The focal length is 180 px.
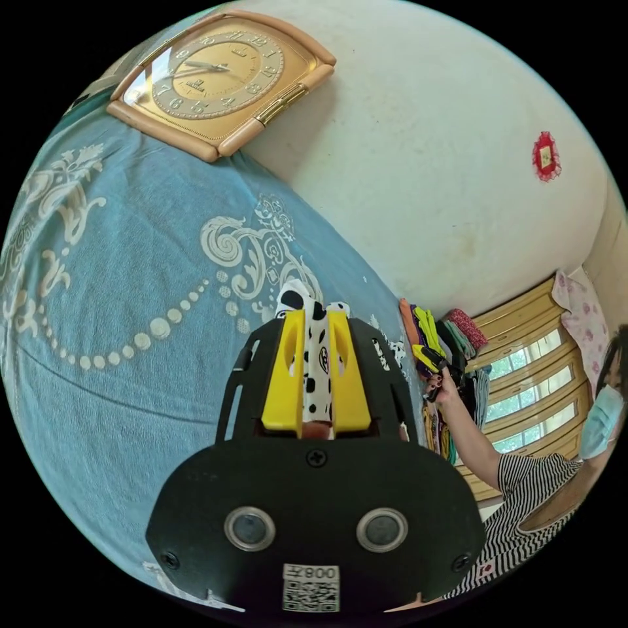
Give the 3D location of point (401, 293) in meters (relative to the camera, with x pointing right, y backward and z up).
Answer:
(0.513, -1.036, 0.156)

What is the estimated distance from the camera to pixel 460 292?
1.08 metres

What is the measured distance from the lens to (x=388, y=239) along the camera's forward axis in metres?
0.68

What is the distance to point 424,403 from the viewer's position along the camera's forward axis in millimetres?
747

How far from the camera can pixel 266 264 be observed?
286mm

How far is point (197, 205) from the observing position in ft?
0.68

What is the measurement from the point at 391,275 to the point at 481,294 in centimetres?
99.7

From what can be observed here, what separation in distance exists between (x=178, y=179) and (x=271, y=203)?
210 mm

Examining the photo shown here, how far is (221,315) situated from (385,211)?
0.64m

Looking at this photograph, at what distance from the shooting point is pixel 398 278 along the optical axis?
0.91m

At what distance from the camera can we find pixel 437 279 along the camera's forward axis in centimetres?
93.6

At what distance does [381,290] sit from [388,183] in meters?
0.45

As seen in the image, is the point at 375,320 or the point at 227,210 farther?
the point at 375,320

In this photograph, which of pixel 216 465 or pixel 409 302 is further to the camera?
pixel 409 302

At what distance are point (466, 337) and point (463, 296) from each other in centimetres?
31.6

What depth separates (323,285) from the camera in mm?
399

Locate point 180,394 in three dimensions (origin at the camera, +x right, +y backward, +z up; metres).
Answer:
(-0.126, -0.132, -0.070)

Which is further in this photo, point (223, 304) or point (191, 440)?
point (223, 304)

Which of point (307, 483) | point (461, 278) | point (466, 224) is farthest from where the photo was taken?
point (461, 278)

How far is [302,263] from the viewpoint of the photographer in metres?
0.37

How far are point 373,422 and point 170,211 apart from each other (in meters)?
0.30

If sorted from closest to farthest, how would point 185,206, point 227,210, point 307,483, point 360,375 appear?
point 307,483 < point 360,375 < point 185,206 < point 227,210

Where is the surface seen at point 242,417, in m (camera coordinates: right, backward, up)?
(-0.029, -0.062, -0.038)
